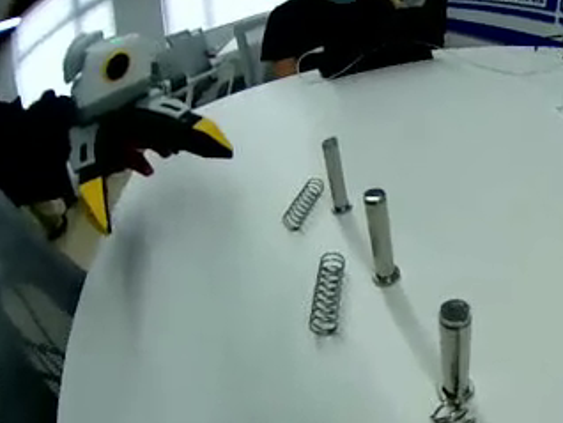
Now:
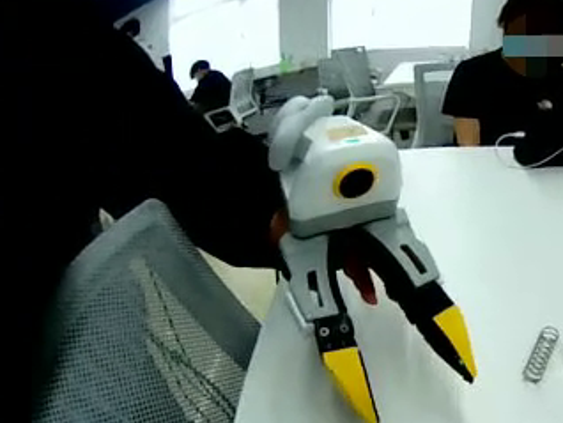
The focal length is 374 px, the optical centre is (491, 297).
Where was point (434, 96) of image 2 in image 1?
[256, 49]
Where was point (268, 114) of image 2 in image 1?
hidden
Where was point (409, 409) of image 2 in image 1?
[184, 287]
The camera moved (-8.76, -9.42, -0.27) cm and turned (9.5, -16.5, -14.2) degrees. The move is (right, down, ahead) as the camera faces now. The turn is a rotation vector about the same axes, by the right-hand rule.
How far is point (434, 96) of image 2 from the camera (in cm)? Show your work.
Same point in image 1: (256, 49)
Lens distortion: too large to triangulate
Depth by eye ≈ 116.4 cm
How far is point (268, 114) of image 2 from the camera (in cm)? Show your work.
Same point in image 1: hidden, so can't triangulate
Depth by eye ≈ 351.3 cm
